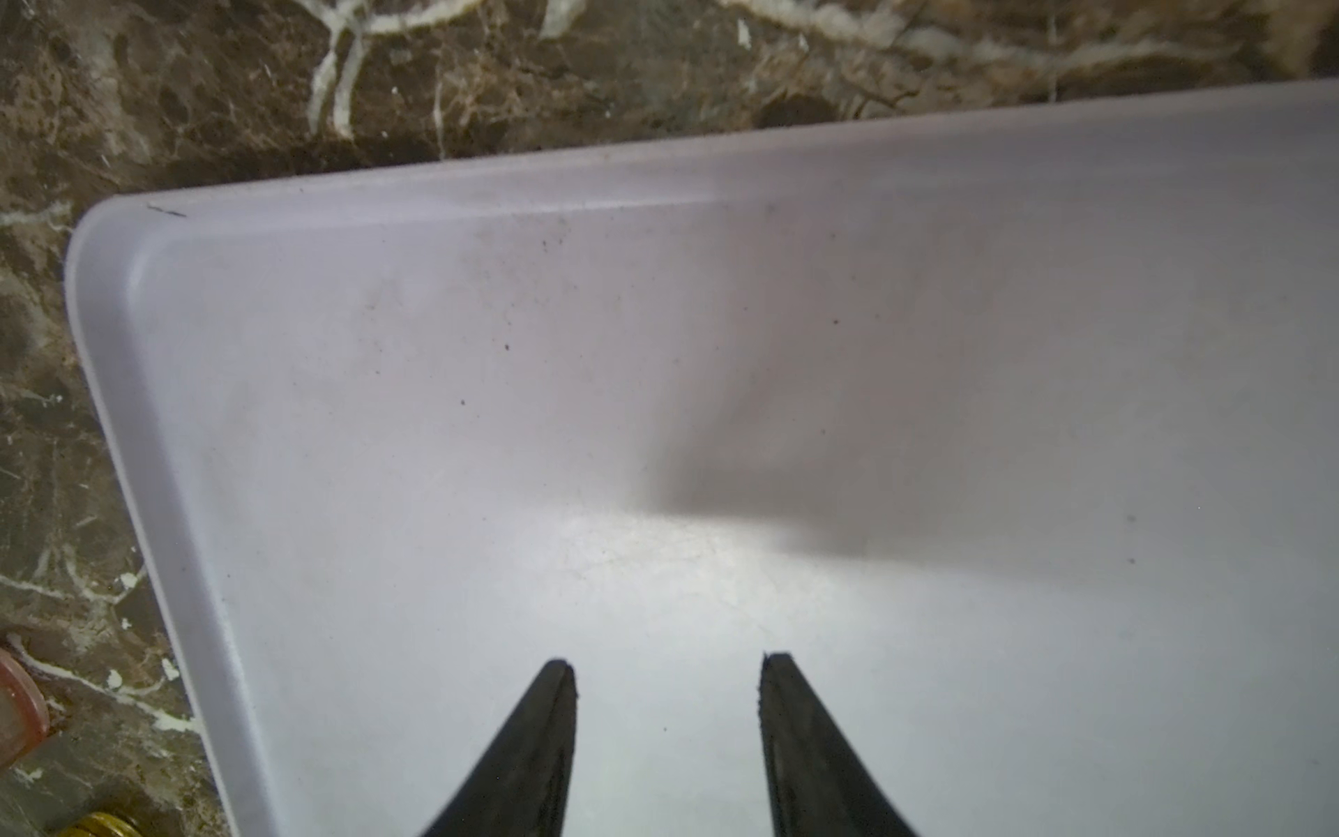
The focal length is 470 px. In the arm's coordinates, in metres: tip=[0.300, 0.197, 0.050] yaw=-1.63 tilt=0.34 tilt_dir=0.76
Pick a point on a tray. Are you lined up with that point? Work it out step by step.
Tray: at (886, 399)
Where the gripper would land: (696, 580)
Offset right in the image ≈ 0.043 m
Offset up in the image ≈ 0.050 m
Image right, in the arm's axes = (cos(yaw), sin(yaw)) = (cos(-1.63), sin(-1.63)) = (-0.059, -0.998)
Image up, in the arm's axes = (-sin(yaw), cos(yaw)) = (0.998, -0.059)
Move = offset right × image right + offset up × image up = 0.043 × (-0.059, -0.998) + 0.050 × (0.998, -0.059) = (0.047, -0.046) m
Target = tip + move = (0.300, 0.197) + (0.047, -0.046) = (0.347, 0.151) m
Length of the move = √(0.047² + (-0.046)²) = 0.066 m
Lined up (within 0.02 m)? 0.066 ≥ 0.02, so no
